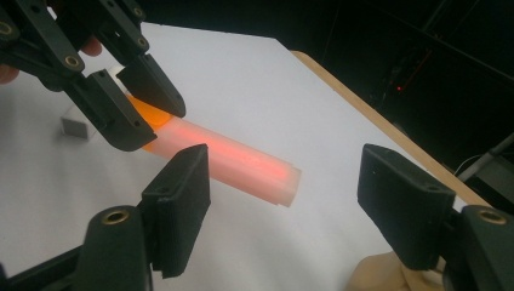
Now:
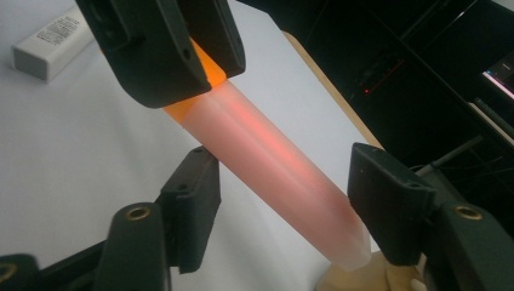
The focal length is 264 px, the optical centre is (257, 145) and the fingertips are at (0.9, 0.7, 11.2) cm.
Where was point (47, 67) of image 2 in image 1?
[87, 128]
